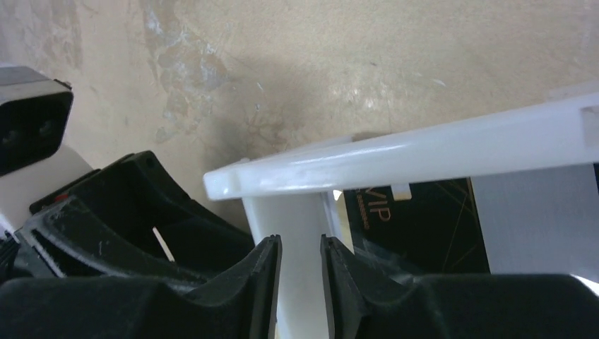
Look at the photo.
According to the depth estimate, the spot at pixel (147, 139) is 28 cm from the camera.
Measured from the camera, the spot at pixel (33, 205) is 15 cm away.
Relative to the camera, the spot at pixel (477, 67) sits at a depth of 12 cm.
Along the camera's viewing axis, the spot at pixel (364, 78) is 15 cm out.
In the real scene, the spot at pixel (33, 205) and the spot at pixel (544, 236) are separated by 23 cm, point to point.
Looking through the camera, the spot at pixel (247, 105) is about 20 cm away.
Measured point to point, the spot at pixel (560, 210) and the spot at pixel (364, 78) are 10 cm apart.
